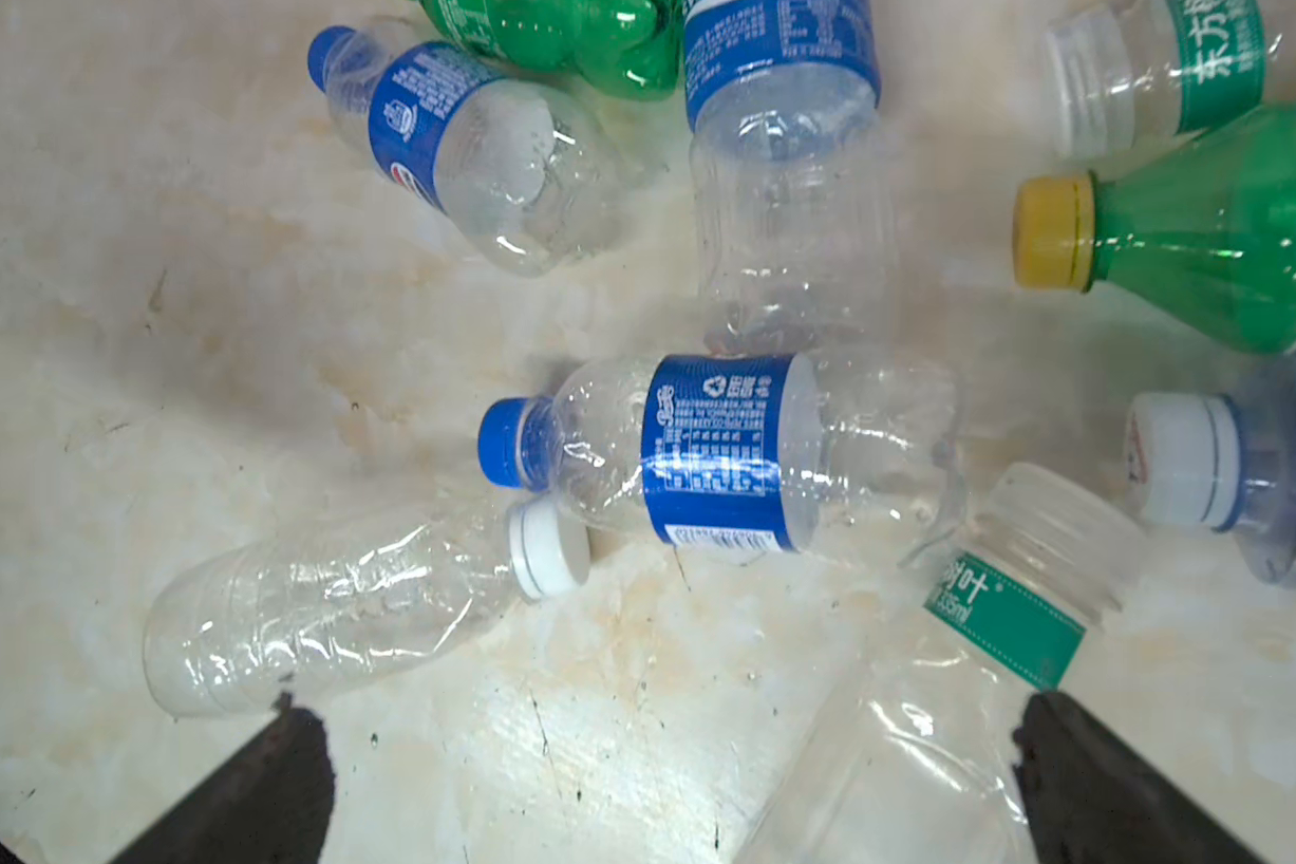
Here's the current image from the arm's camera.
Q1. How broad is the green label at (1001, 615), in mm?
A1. 19 mm

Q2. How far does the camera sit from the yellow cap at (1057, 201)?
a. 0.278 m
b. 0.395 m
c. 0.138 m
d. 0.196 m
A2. d.

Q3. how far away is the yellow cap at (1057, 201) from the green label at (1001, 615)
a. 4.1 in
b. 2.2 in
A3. a.

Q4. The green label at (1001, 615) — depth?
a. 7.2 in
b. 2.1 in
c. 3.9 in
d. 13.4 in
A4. a.

